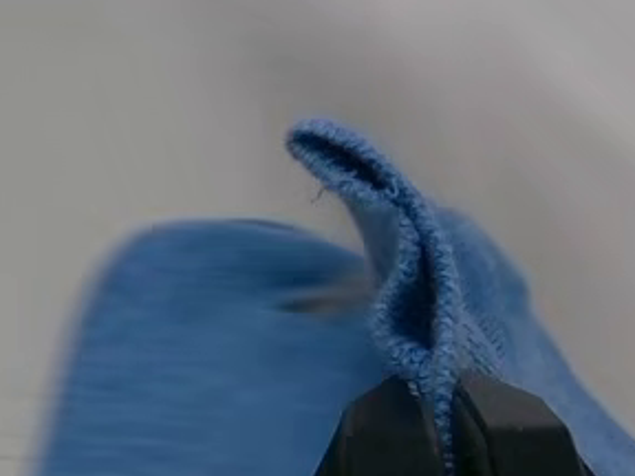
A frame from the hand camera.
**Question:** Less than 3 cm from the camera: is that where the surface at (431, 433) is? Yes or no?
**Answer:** no

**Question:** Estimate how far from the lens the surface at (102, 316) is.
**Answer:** 19.5 cm

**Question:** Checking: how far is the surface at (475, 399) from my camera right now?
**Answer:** 8.0 cm

